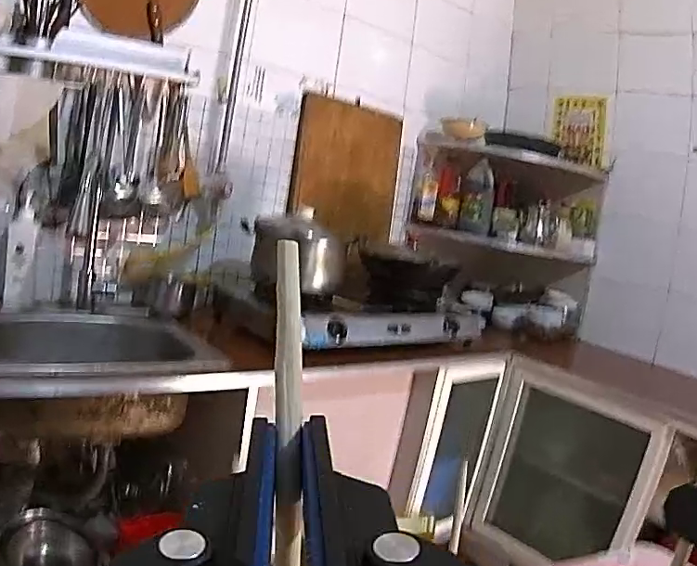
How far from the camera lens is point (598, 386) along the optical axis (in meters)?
1.49

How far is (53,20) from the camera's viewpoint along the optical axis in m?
1.18

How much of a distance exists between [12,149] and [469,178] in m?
1.56

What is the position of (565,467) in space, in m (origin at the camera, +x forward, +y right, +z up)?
(1.565, 0.657, -0.539)

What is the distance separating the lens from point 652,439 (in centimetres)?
133.9

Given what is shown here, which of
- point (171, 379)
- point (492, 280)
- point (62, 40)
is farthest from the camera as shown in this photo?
point (492, 280)

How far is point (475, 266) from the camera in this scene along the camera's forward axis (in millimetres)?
2397

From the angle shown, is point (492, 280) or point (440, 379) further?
point (492, 280)

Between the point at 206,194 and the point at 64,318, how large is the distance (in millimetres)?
527

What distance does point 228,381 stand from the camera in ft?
3.56

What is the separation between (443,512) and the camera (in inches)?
67.63

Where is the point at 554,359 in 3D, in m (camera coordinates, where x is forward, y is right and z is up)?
(1.719, 0.653, -0.236)

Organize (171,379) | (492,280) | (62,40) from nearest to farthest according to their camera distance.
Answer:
(171,379)
(62,40)
(492,280)

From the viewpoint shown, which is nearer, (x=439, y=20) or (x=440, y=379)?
(x=440, y=379)

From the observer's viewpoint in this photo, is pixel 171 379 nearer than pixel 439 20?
Yes

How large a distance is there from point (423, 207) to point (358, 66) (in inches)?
22.44

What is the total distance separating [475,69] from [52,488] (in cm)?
216.2

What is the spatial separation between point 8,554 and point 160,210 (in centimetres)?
94.1

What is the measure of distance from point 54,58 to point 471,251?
1761mm

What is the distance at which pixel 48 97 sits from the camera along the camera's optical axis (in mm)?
1153

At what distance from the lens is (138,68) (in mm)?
1335

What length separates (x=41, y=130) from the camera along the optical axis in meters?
1.16

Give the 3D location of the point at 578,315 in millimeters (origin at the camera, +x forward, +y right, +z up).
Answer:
(2133, 909, -124)
